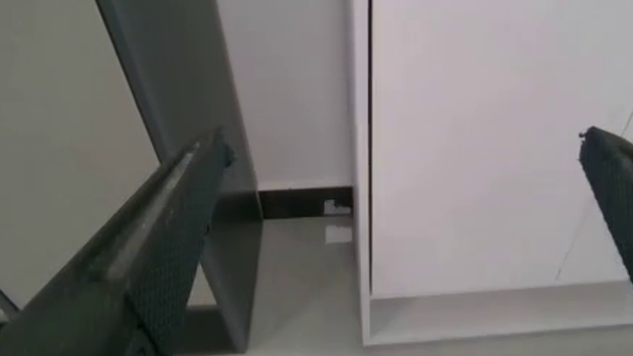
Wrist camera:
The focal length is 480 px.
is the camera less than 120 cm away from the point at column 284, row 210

Yes.

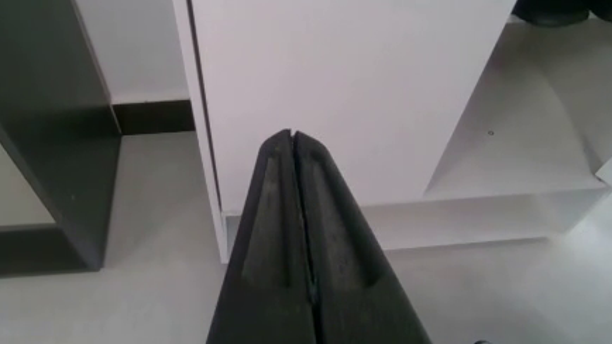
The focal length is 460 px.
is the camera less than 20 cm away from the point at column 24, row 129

No.

